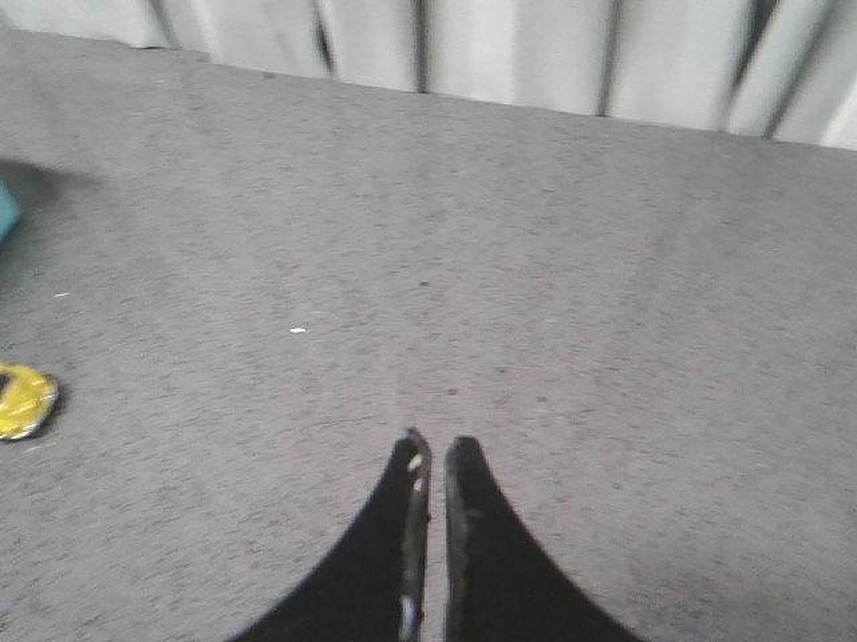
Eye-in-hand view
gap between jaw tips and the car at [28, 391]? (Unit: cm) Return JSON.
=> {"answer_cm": 40.0}
